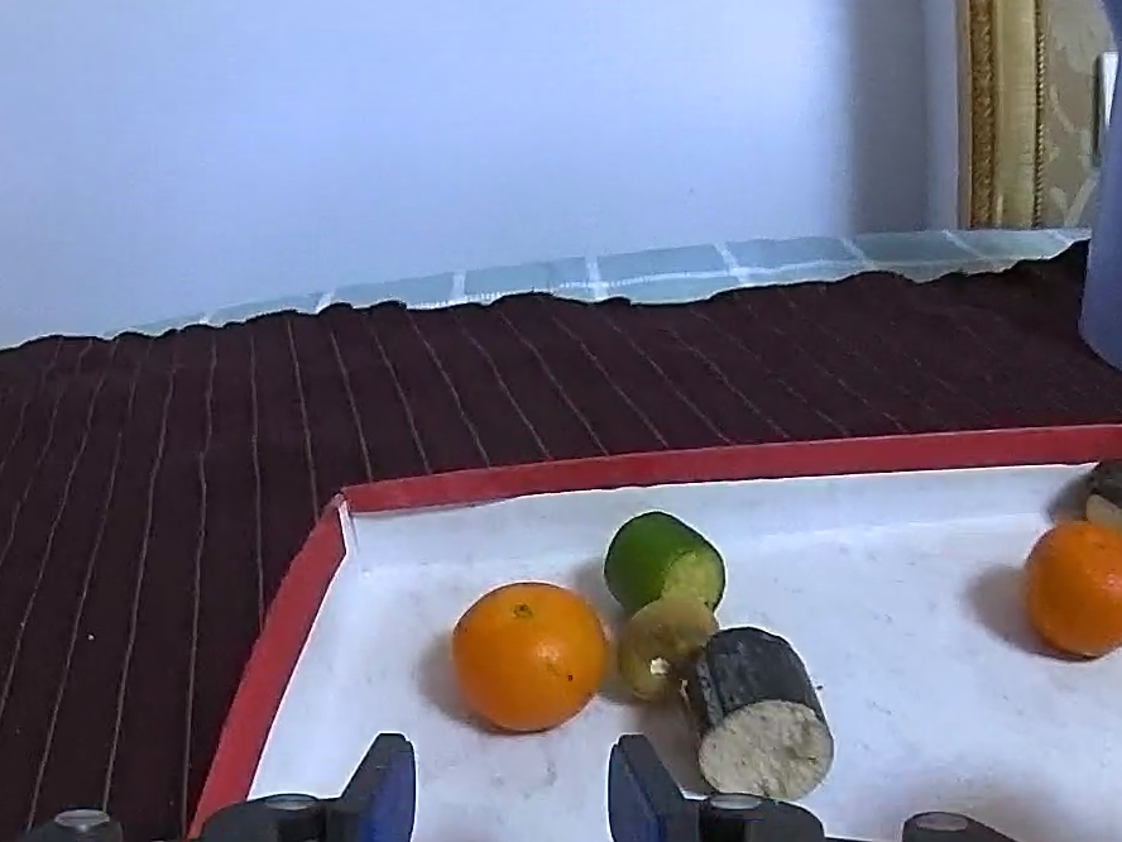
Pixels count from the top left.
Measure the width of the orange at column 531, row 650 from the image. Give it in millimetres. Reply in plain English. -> The real width of the orange at column 531, row 650 is roughly 41mm.
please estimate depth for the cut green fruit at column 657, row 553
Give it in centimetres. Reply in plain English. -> The camera is separated from the cut green fruit at column 657, row 553 by 27.3cm.
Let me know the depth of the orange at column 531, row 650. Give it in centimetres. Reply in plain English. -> Measured from the camera, the orange at column 531, row 650 is 24.4cm away.
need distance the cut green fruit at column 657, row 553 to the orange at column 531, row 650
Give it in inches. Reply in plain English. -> The distance separating the cut green fruit at column 657, row 553 and the orange at column 531, row 650 is roughly 2.1in.
